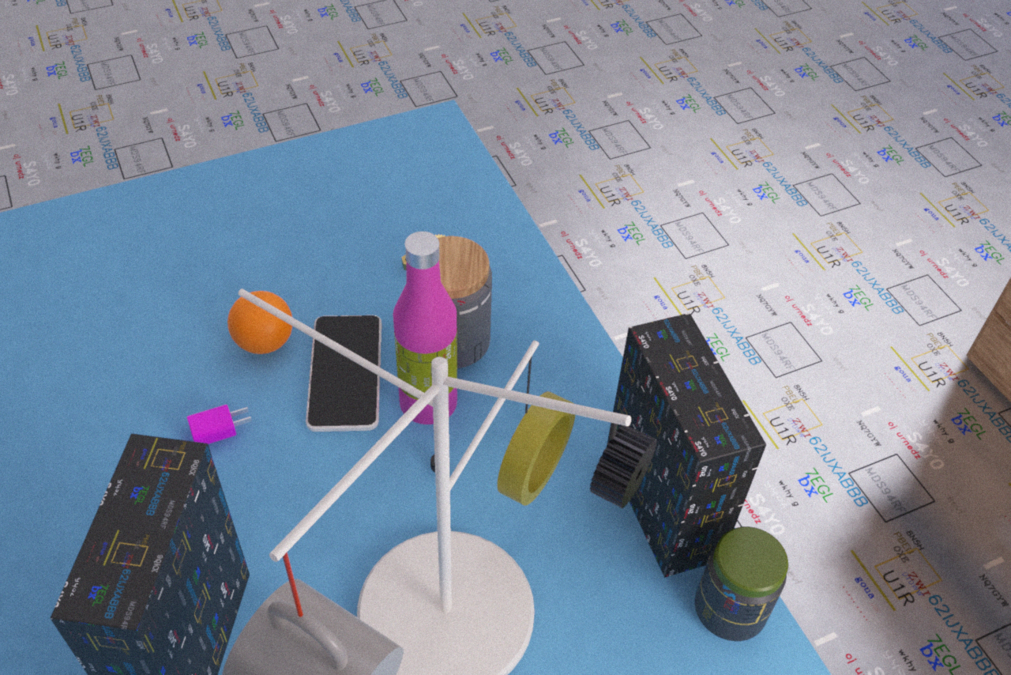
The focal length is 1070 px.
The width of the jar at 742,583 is 2.5 inches.
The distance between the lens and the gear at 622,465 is 24.7 inches.
